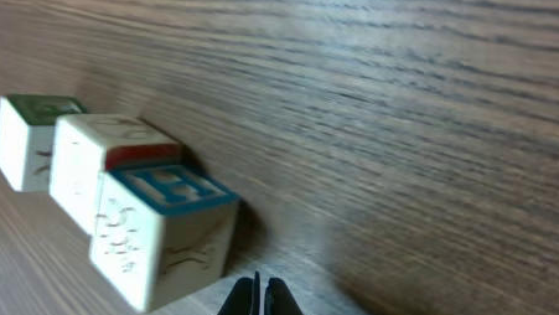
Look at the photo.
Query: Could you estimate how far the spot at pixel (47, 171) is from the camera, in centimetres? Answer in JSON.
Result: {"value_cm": 15.9}
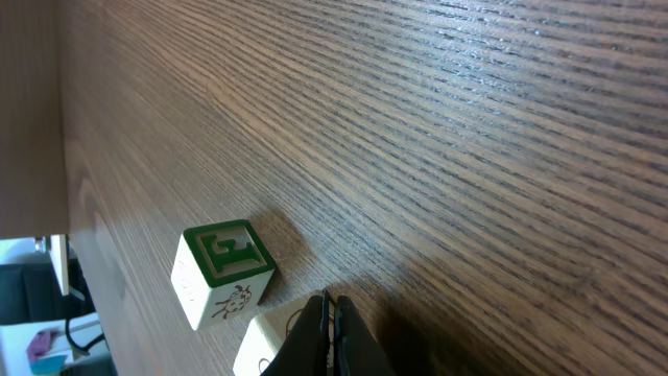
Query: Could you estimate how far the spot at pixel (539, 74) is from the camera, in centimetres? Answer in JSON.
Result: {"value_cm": 6.7}
